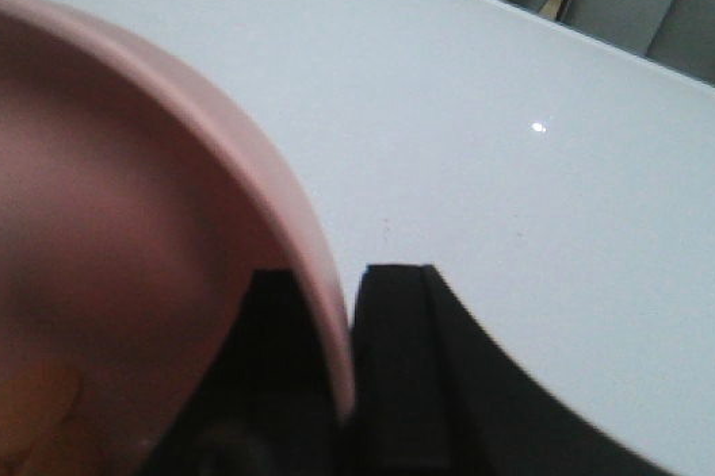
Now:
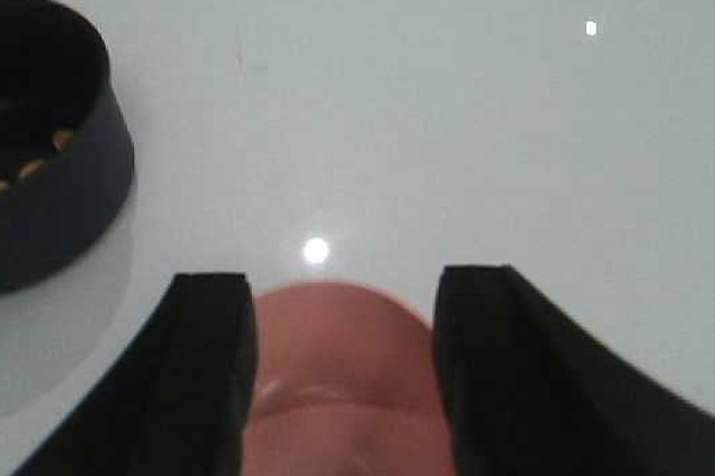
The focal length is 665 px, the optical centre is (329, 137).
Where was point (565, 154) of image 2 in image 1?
out of view
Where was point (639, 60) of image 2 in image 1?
out of view
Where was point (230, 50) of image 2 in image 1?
hidden
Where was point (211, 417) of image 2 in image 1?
on the gripper
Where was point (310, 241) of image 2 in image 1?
out of view
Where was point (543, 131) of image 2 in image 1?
out of view
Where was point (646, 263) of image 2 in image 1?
out of view
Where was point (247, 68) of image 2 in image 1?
hidden
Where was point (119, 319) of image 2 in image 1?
out of view
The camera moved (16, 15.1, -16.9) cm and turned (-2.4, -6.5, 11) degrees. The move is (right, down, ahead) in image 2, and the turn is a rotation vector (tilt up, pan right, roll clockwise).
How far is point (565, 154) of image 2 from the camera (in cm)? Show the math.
Same point in image 1: out of view, so can't triangulate
Estimated depth ≈ 44.2 cm
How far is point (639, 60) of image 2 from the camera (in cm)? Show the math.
Same point in image 1: out of view, so can't triangulate
Estimated depth ≈ 50.3 cm
